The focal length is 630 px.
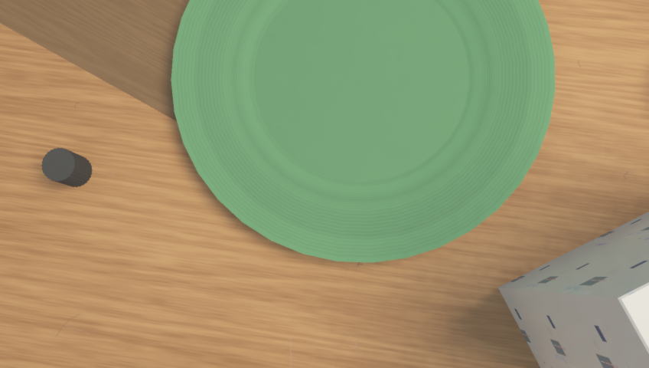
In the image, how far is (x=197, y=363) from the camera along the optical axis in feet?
1.383

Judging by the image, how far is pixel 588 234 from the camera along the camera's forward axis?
423 mm

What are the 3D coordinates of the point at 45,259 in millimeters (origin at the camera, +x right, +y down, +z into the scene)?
(-194, 52, 436)

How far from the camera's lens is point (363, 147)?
0.433 meters

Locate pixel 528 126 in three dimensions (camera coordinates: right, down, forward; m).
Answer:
(0.136, -0.039, 0.420)

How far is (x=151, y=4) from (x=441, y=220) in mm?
260

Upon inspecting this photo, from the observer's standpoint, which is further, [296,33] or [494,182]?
[296,33]

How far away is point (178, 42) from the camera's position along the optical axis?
43.6 cm

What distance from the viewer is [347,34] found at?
1.461 ft

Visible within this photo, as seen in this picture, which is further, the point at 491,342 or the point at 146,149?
the point at 146,149

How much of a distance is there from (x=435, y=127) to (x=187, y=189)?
0.583ft

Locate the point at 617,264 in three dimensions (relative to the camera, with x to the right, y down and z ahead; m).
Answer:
(0.137, 0.038, 0.295)

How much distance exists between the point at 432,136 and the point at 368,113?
47mm

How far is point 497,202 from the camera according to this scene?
0.412 m

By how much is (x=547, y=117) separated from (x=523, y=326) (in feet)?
0.452

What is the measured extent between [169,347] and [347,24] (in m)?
0.255

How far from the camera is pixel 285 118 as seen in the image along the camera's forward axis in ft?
1.438

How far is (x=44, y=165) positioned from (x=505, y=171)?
1.004 ft

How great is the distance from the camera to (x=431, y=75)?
43.8cm

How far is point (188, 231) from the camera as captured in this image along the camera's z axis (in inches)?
17.10
